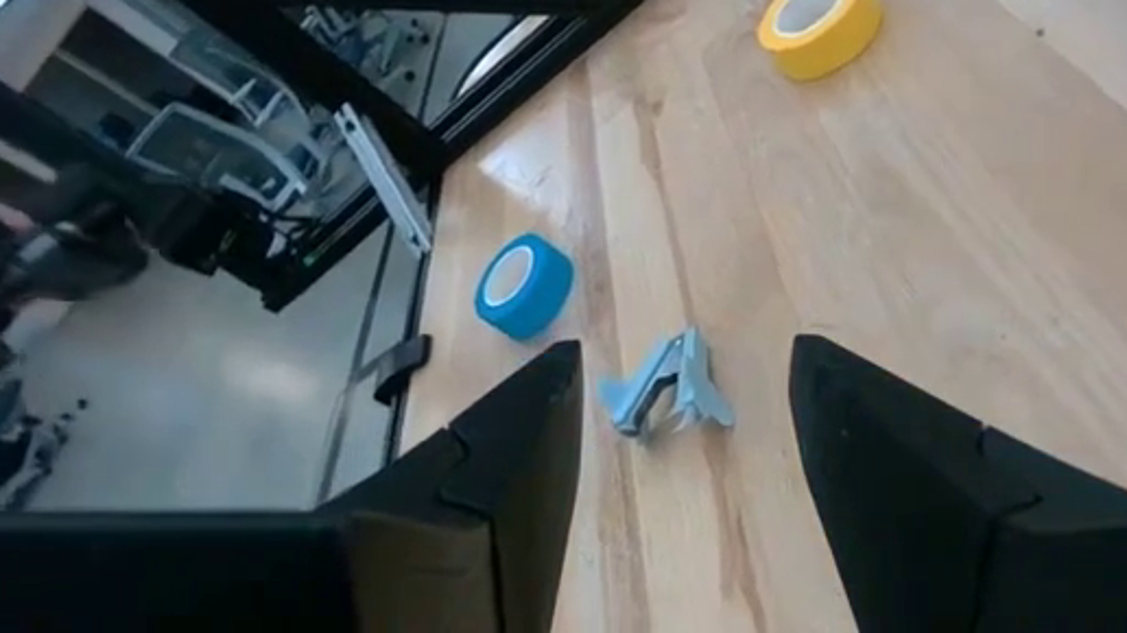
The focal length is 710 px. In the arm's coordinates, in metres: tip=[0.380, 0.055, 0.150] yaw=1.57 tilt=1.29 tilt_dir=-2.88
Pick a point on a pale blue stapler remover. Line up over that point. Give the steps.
Pale blue stapler remover: at (680, 359)
Where the gripper would land: (1032, 627)
Error right in the image ≈ -0.093 m
Error up in the image ≈ 0.126 m
Image right, in the arm's axes = (cos(yaw), sin(yaw)) = (cos(1.57), sin(1.57)) = (0.001, 1.000)
Image up, in the arm's axes = (-sin(yaw), cos(yaw)) = (-1.000, 0.001)
Move = error right × image right + error up × image up = -0.093 × (0.001, 1.000) + 0.126 × (-1.000, 0.001) = (-0.126, -0.093) m
Target = tip + move = (0.380, 0.055) + (-0.126, -0.093) = (0.254, -0.038) m
Length of the move = √((-0.126)² + (-0.093)²) = 0.157 m
Lined up before the move (within 0.02 m)? 0.157 ≥ 0.02, so no
